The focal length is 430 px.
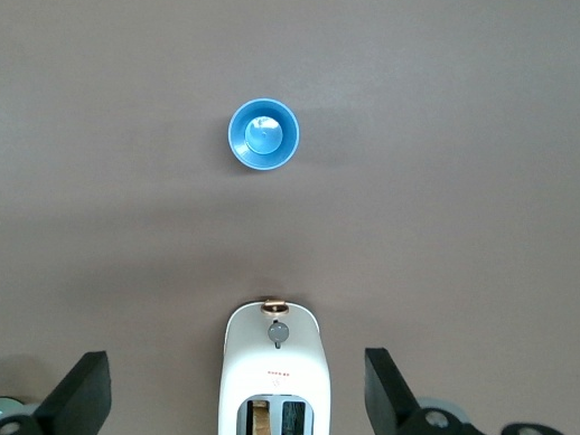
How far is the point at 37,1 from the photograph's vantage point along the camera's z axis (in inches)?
21.87

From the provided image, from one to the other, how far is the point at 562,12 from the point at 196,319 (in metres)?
0.672

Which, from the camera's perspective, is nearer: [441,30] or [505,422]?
[441,30]

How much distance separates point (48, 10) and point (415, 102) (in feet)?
1.710

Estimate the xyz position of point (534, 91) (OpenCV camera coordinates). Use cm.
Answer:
(34.0, -17.7, 61.2)

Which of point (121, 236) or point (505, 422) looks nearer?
point (121, 236)

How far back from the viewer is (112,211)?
61.6cm

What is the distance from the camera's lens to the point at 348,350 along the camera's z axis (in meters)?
0.675

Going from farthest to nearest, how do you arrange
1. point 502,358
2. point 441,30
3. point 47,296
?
point 502,358, point 47,296, point 441,30

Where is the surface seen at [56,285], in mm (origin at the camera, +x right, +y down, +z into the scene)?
(-350, 103, 632)

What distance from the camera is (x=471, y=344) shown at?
68.2 cm

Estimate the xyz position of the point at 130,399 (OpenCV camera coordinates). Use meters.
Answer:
(-0.250, 0.286, 0.673)

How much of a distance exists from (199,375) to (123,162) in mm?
343

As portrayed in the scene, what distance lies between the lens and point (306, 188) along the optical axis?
0.624 metres

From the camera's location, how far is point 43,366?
656mm

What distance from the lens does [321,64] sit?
1.940ft

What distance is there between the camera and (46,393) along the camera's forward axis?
0.665m

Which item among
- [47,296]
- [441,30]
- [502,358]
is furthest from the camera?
[502,358]

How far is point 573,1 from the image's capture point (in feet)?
1.939

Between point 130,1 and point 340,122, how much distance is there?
1.089ft

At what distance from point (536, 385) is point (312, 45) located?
0.618 meters

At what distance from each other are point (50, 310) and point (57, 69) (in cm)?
35.5
